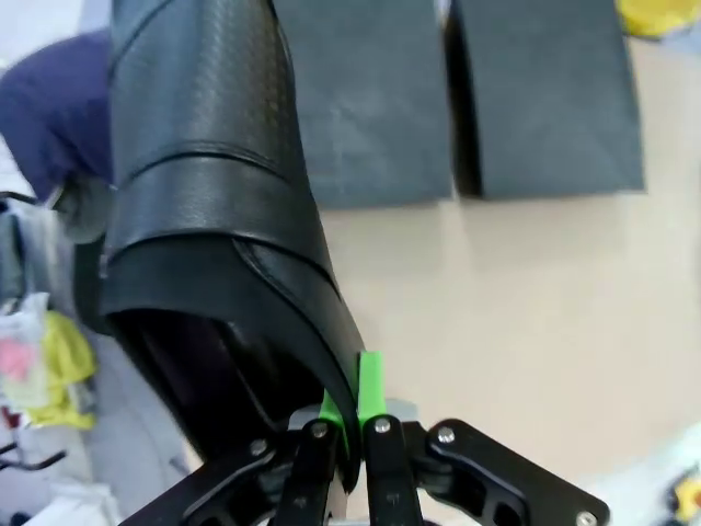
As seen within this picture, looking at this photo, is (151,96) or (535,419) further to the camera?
(535,419)

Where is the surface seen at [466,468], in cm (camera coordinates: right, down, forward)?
(2.9, 5.1, 9.1)

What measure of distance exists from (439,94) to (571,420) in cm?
38.4

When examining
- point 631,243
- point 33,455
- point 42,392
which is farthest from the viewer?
point 33,455

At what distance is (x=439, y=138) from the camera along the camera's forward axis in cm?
32.4

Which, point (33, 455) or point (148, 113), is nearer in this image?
point (148, 113)

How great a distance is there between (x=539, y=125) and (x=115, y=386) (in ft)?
5.030

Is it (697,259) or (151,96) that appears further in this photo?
(697,259)

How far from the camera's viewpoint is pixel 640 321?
407 millimetres

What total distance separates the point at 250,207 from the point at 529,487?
0.098m

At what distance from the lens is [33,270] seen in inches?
50.34

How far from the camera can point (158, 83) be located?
0.332 ft

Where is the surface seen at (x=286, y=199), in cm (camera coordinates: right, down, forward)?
(-1.8, -1.9, 10.7)

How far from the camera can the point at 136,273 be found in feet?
0.288

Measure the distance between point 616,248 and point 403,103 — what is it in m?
0.313

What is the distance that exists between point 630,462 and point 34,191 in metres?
1.228

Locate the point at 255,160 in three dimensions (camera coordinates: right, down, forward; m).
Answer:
(-0.026, -0.030, 0.103)

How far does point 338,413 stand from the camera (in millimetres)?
112

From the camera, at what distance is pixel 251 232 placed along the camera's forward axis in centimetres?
9.6

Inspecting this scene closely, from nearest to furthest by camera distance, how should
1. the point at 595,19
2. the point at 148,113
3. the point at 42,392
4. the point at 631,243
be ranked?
the point at 148,113, the point at 595,19, the point at 631,243, the point at 42,392

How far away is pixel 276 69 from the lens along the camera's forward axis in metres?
0.116

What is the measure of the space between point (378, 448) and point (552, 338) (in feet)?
1.221

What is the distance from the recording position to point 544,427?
1.295 ft
